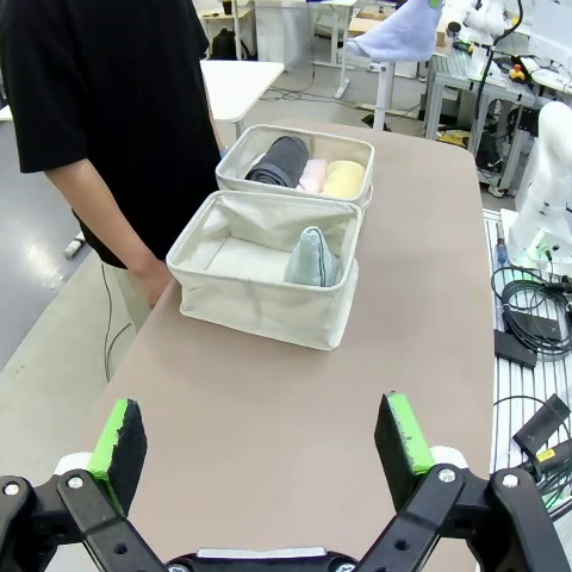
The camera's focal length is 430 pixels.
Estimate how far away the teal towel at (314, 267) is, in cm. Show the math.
Real size ≈ 6.8 cm
Opposite edges: (309, 285), (324, 240)
Apparent size = √((324 − 309)² + (285 − 240)²) = 47 px
Depth = focal length × real size / apparent size = 430 × 6.8 / 47 = 62.2 cm
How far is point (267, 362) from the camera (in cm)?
66.9
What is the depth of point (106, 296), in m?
2.005
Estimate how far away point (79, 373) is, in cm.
170.9
